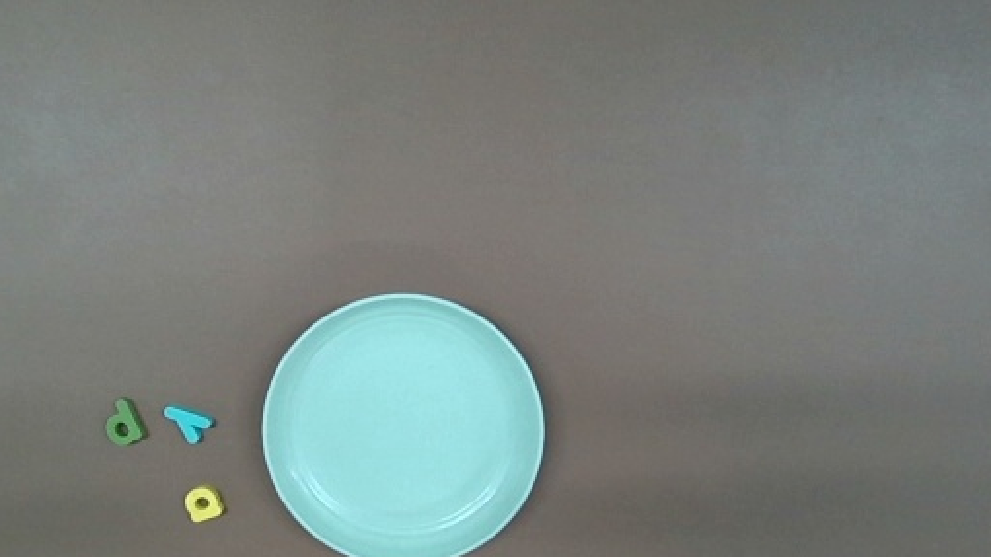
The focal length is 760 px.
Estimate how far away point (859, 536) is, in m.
0.563
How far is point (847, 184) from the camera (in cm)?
51.5
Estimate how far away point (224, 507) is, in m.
0.571
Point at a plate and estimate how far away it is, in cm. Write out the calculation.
Position in the image: (403, 413)
Endpoints: (263, 430), (544, 430)
Size in the image = 544 - 263 = 281 px
Actual size ≈ 19.8 cm
Distance from the camera = focal length × actual size / size in the image = 760 × 19.8 / 281 = 53.6 cm
